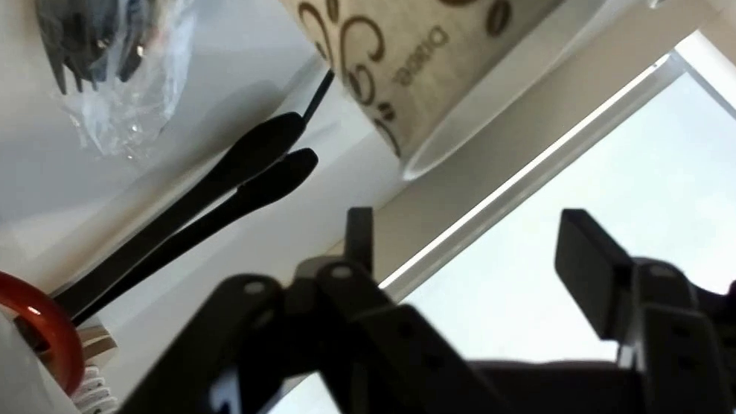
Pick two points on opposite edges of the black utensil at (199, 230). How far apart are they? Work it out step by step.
Actual span ≈ 17.4 cm
Edges: (107, 290), (316, 156)
Apparent span = √((316 - 107)² + (290 - 156)²) = 248 px
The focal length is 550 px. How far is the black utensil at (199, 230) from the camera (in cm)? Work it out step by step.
Depth = focal length · actual span / apparent span = 550 · 17.4 / 248 = 38.6 cm
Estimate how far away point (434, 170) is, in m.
1.01
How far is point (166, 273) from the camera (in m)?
0.48
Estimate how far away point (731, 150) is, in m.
1.08
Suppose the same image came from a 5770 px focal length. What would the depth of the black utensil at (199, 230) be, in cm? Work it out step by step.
Depth = focal length · actual span / apparent span = 5770 · 17.4 / 248 = 404.8 cm
